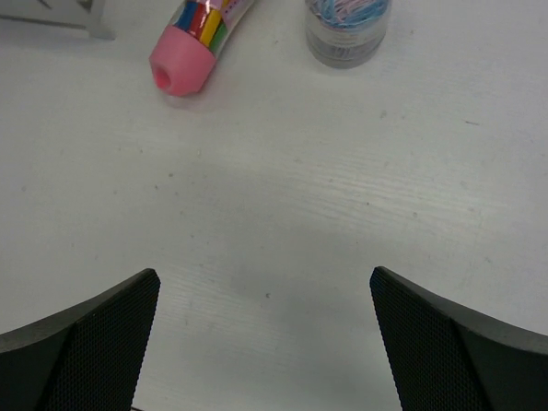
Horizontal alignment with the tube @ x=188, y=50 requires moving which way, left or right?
left
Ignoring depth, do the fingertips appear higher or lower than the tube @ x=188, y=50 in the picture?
lower
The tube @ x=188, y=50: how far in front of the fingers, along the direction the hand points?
17.5 cm
